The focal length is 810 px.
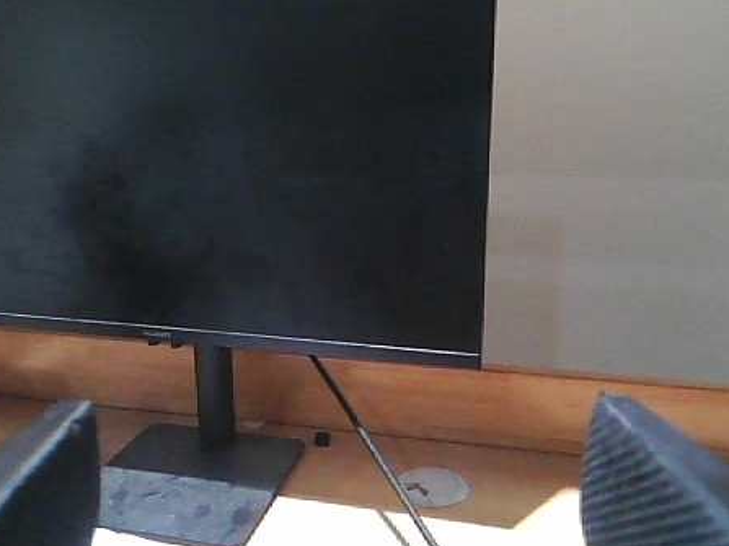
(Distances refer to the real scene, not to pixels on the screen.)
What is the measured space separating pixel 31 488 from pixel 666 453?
77 mm

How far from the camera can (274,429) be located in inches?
34.15

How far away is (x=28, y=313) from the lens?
2.319 feet

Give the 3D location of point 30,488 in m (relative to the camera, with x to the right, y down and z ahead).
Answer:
(-0.040, 0.026, 0.097)

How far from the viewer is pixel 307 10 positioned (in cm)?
59.5

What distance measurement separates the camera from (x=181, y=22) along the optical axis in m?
0.618

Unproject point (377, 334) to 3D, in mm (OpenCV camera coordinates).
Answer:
(11, 49, 637)

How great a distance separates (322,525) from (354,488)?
0.219ft

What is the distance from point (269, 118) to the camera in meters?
0.619

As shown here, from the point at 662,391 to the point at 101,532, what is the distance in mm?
526

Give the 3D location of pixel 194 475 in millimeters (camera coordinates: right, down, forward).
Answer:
(-159, 189, 760)

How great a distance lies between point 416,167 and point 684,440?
50.7 cm

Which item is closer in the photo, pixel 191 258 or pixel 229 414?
pixel 191 258

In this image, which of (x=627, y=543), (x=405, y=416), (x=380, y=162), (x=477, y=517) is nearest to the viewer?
(x=627, y=543)

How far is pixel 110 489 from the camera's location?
73.4 centimetres

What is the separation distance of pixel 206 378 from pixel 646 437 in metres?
0.712

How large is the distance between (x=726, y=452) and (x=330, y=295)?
1.405 feet

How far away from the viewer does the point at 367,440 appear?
0.679 metres

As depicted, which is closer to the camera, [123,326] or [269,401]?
[123,326]

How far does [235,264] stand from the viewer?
0.653 meters

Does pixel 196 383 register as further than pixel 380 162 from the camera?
Yes

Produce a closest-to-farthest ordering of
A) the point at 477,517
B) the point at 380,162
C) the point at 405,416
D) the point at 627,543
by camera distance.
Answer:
the point at 627,543 → the point at 380,162 → the point at 477,517 → the point at 405,416

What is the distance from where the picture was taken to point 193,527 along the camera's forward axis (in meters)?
0.682
